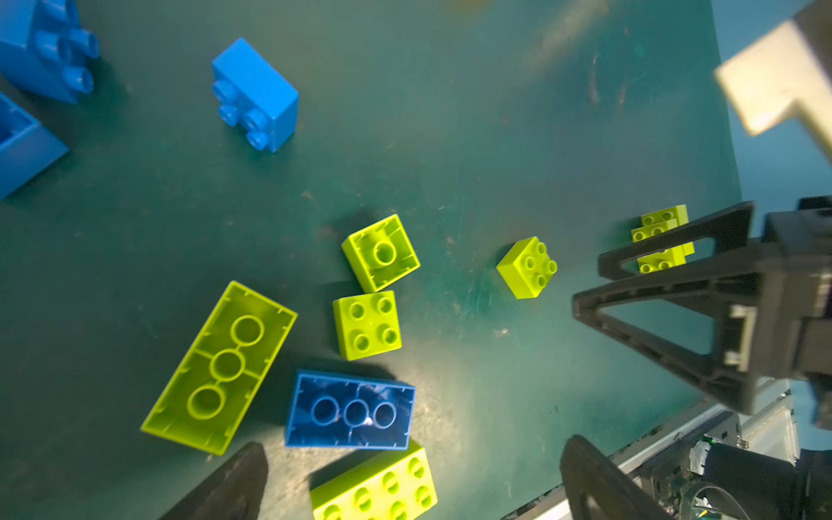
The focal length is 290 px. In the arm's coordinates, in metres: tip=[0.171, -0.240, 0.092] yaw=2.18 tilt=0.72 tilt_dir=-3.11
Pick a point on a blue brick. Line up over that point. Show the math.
Blue brick: pixel (348, 412)
Going straight down, the gripper lands at: (354, 399)
Error right in the picture ~ -0.003 m
Error up in the picture ~ -0.008 m
Picture right, in the arm's axes = (cos(yaw), sin(yaw)) = (cos(2.18), sin(2.18)) = (-0.572, 0.820)
Picture up, in the arm's axes = (-sin(yaw), cos(yaw)) = (-0.820, -0.572)
Move = error right * picture right + error up * picture up = -0.003 * (-0.572, 0.820) + (-0.008) * (-0.820, -0.572) = (0.008, 0.002) m
Target = tip + move = (0.171, -0.240) + (0.008, 0.002) = (0.179, -0.238) m
Distance to move = sqrt(0.008**2 + 0.002**2) = 0.008 m
Lined up to begin with (within 0.02 m)? 0.008 < 0.02, so yes
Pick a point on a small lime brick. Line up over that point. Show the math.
Small lime brick: pixel (527, 268)
Going straight down, the gripper lands at: (354, 399)
Error right in the picture ~ 0.122 m
Error up in the picture ~ 0.071 m
Picture right, in the arm's axes = (cos(yaw), sin(yaw)) = (cos(2.18), sin(2.18)) = (-0.572, 0.820)
Picture up, in the arm's axes = (-sin(yaw), cos(yaw)) = (-0.820, -0.572)
Move = error right * picture right + error up * picture up = 0.122 * (-0.572, 0.820) + 0.071 * (-0.820, -0.572) = (-0.128, 0.059) m
Target = tip + move = (0.171, -0.240) + (-0.128, 0.059) = (0.043, -0.181) m
Distance to move = sqrt((-0.128)**2 + 0.059**2) = 0.141 m
Lined up to begin with (within 0.02 m)? 0.141 >= 0.02, so no
